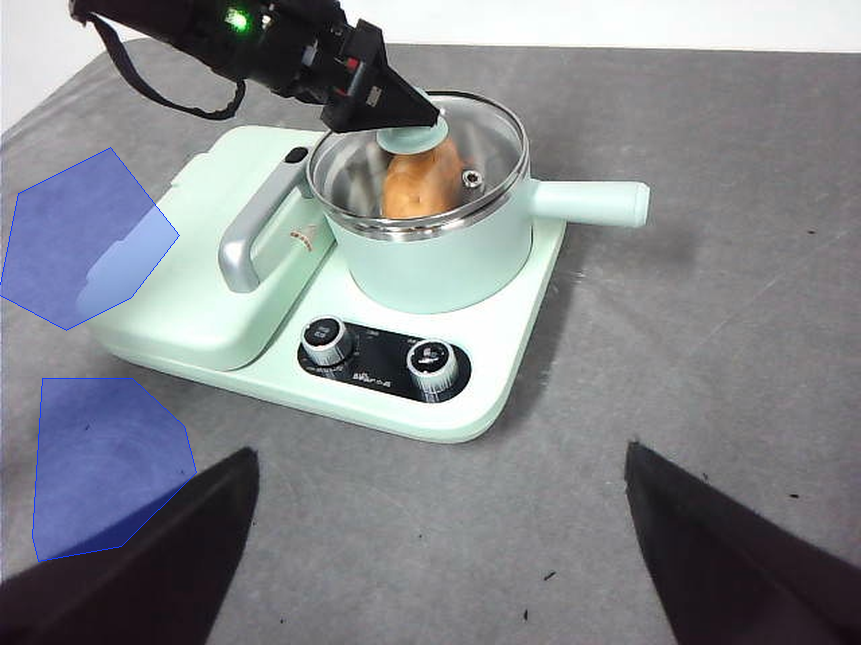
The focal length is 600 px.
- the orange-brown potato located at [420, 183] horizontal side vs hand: left
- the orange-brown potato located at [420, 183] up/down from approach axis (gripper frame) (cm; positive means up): +0.8
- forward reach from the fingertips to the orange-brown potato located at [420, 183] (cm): 32.8
